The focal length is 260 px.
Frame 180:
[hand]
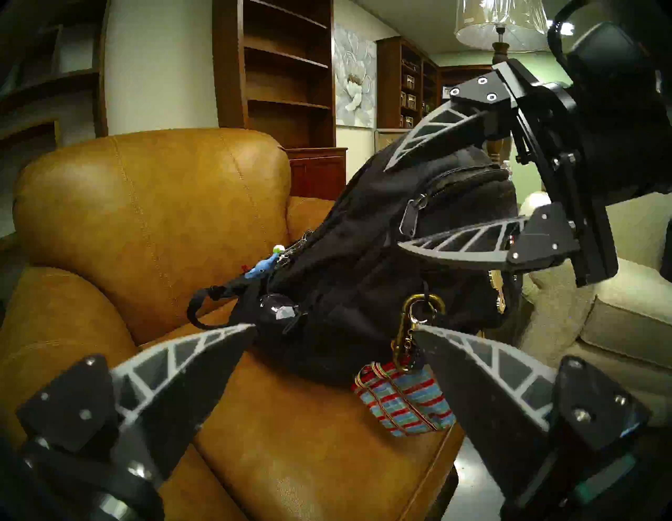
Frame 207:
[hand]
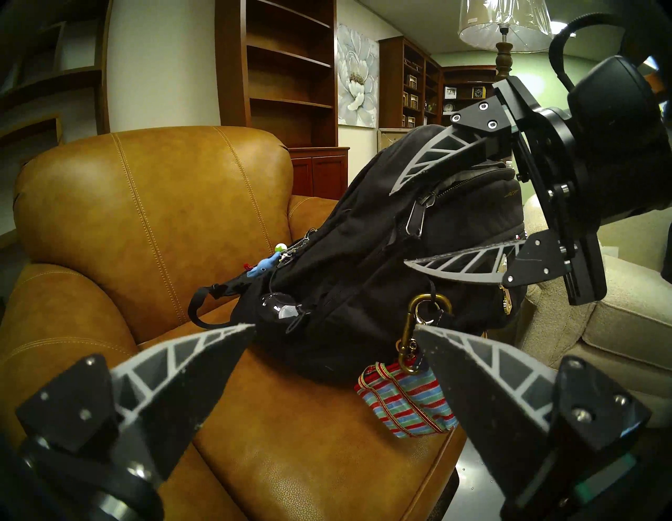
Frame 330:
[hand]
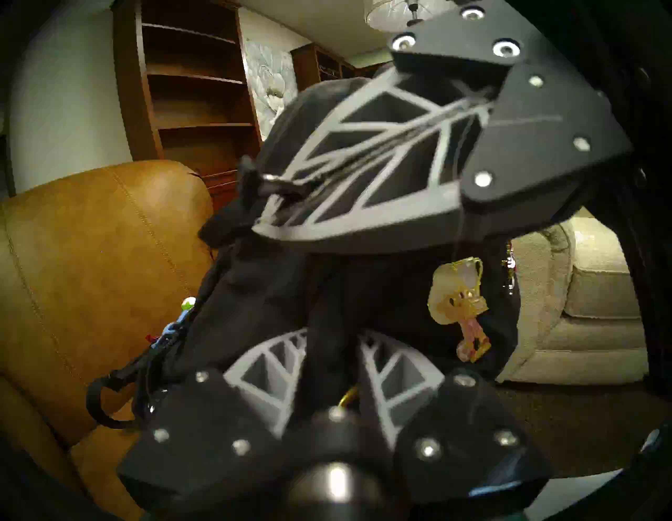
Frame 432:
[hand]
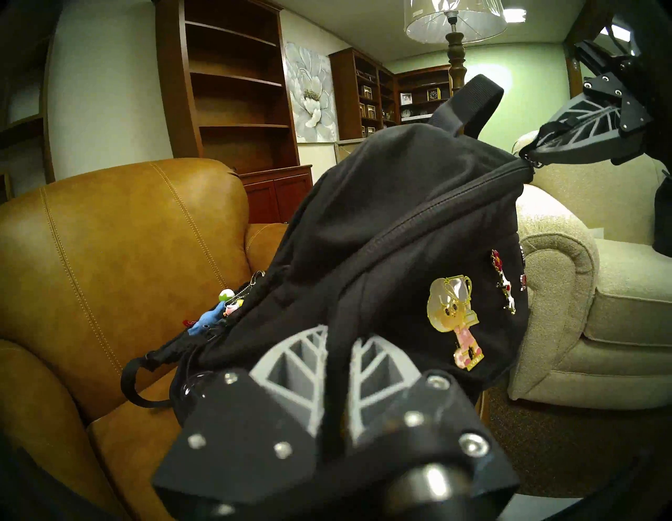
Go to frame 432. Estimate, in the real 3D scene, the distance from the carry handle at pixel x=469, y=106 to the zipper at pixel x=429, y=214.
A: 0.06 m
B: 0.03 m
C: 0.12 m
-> C
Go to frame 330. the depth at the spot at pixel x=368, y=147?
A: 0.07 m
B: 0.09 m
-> A
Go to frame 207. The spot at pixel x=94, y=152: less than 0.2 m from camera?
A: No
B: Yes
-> A
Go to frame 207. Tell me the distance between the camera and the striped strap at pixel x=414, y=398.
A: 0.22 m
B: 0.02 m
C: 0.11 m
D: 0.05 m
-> A
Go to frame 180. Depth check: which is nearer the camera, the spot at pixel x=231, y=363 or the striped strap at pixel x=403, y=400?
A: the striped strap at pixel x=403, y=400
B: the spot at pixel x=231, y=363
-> B
